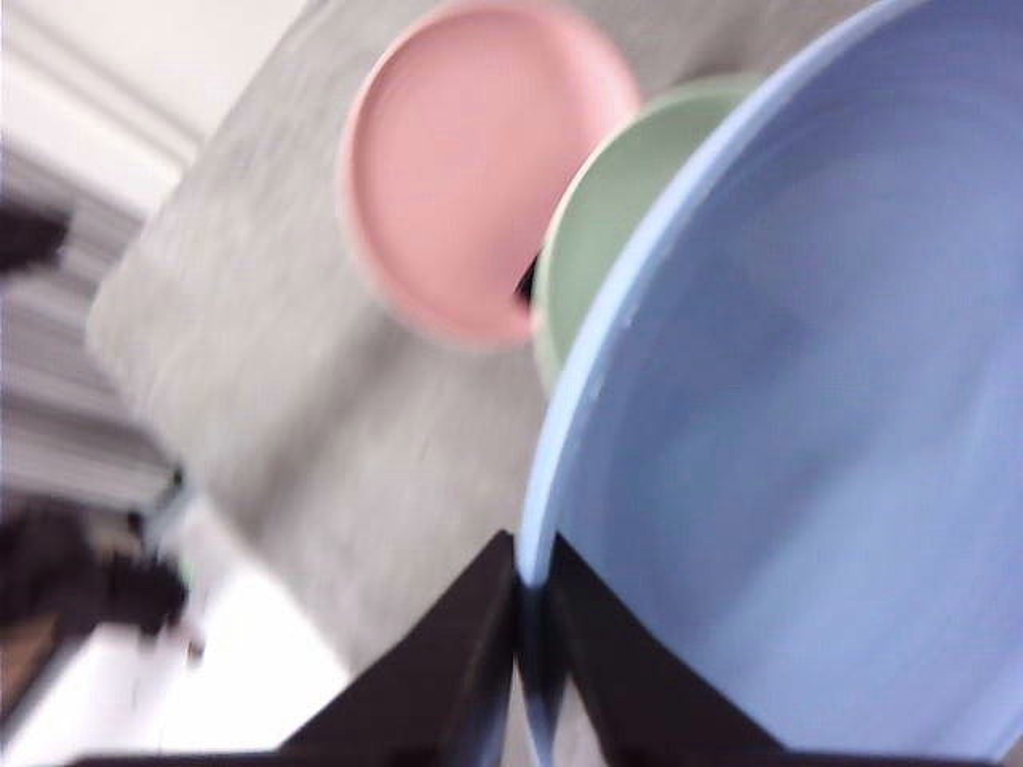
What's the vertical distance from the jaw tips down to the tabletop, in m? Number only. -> 0.303
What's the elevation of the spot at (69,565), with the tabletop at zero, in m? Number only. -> 0.103
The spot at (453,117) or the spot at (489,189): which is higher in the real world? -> spot at (453,117)
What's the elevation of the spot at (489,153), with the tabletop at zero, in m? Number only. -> 0.091
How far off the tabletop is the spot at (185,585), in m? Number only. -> 0.000
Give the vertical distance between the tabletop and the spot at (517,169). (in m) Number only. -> 0.076
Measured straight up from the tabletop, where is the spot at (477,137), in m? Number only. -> 0.102
